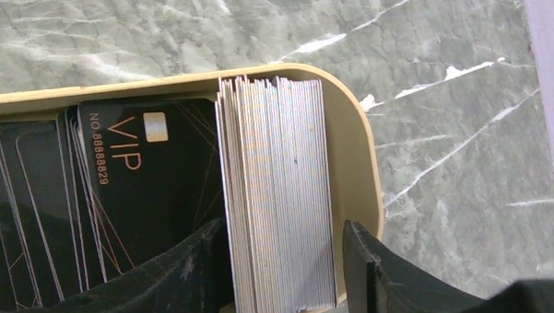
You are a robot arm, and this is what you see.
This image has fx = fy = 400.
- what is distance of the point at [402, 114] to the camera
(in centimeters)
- 23.9 cm.
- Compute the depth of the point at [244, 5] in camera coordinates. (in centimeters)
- 19.7 cm.
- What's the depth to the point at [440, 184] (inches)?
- 9.9 in.
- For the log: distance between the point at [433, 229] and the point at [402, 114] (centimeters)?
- 7.7 cm.
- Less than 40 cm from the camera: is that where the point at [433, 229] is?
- Yes.
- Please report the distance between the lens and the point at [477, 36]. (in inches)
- 10.5 in.
